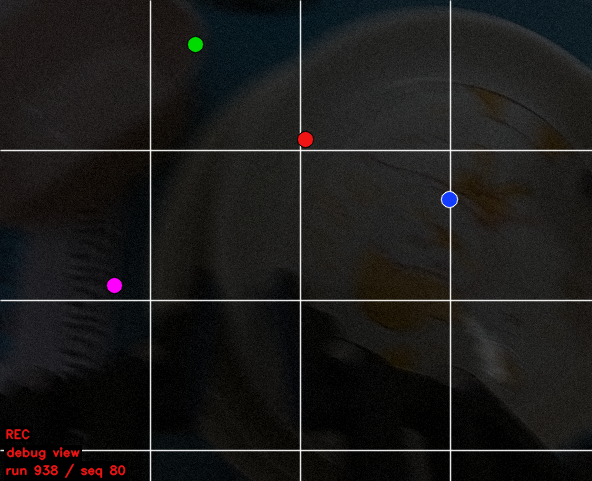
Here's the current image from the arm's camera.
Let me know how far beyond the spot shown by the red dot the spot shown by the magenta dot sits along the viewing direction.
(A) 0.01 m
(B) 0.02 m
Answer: B
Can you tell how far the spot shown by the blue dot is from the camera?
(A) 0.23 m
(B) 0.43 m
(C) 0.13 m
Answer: C
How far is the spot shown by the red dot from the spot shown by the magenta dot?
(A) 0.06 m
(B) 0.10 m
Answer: B
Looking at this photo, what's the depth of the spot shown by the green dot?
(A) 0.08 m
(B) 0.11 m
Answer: B
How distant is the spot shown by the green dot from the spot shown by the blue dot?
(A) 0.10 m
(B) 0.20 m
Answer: A
